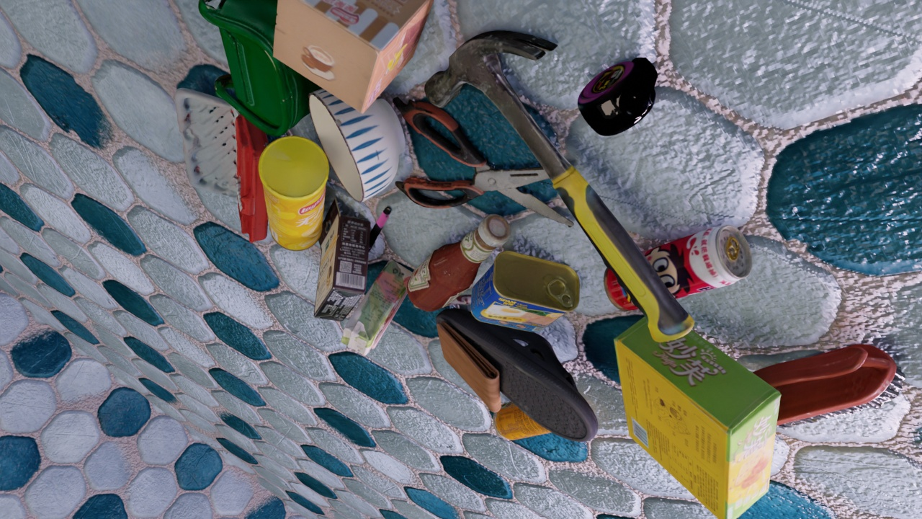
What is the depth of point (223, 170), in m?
0.807
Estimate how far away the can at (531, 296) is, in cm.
74.6
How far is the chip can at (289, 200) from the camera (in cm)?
77.9
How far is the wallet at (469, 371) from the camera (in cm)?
88.7
